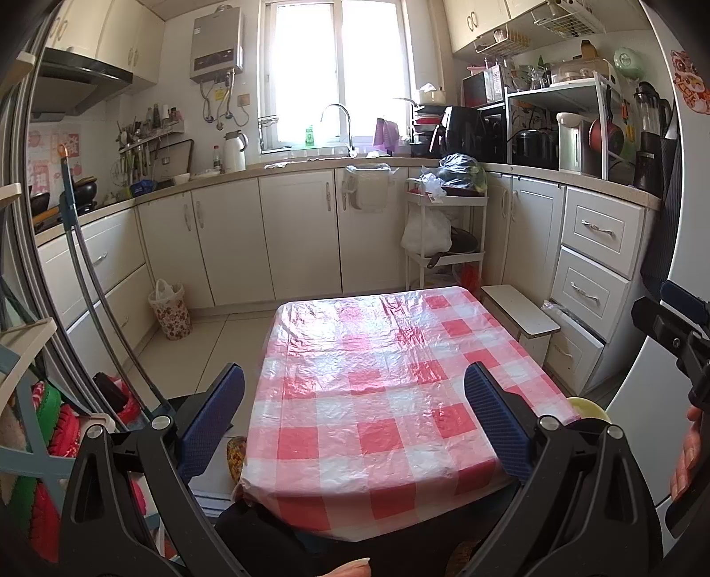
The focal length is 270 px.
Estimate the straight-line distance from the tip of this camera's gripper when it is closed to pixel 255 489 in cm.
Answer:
26.2

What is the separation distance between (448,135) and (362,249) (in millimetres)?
783

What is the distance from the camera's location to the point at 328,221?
131.8 cm

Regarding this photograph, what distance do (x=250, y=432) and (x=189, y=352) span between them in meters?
1.074

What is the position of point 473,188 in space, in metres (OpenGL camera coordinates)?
(0.539, 0.452, -1.071)

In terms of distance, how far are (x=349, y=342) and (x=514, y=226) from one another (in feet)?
3.151

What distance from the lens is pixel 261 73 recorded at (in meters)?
1.360

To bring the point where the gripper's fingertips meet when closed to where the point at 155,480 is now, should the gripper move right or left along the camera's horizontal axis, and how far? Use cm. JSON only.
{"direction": "left", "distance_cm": 4.9}

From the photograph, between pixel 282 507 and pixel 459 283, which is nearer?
pixel 282 507

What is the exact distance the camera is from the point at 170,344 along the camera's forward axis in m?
1.211

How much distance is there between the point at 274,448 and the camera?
1.013 ft

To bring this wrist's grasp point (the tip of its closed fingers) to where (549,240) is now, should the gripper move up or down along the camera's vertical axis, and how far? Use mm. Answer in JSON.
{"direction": "up", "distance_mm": 223}

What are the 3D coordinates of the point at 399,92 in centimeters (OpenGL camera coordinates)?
(34.1, 142.0, -156.6)

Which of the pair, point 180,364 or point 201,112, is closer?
point 180,364

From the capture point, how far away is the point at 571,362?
2.350 ft

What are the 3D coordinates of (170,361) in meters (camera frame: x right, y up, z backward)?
(-0.887, -0.351, -1.089)

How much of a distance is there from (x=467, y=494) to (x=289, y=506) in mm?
232

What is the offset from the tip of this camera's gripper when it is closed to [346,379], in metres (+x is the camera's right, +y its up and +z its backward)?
(-0.009, -0.116, -0.311)

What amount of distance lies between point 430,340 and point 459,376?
114 mm

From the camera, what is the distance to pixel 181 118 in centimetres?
131.4

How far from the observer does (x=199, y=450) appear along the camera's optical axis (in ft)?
0.228

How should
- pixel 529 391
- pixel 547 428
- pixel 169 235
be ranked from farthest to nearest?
pixel 169 235
pixel 529 391
pixel 547 428

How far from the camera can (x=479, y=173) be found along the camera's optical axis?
1038mm

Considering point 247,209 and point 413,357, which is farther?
point 247,209

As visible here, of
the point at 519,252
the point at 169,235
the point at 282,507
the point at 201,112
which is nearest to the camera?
the point at 282,507

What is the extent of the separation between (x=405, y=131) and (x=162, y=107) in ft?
5.743

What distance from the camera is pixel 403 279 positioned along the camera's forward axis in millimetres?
1470
